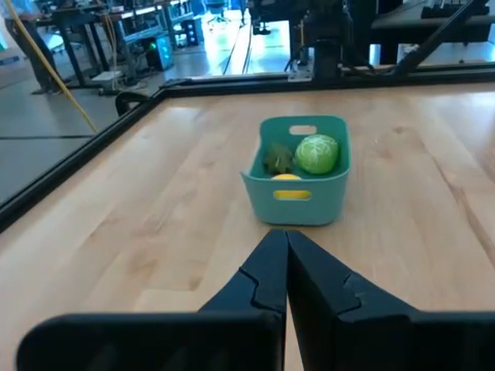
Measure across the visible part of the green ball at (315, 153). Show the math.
Physical span ≈ 4.8 cm
Edges: (296, 150), (336, 158)
Span in pixels = √((336 − 296)² + (158 − 150)²) = 41 px
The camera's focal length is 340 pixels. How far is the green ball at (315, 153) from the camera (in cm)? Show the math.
Depth = focal length × physical span ÷ span in pixels = 340 × 4.8 ÷ 41 = 39.8 cm
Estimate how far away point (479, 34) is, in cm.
86.3
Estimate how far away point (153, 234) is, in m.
0.342
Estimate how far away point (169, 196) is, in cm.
40.2
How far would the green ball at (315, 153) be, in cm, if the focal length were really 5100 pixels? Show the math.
Depth = focal length × physical span ÷ span in pixels = 5100 × 4.8 ÷ 41 = 597.1 cm
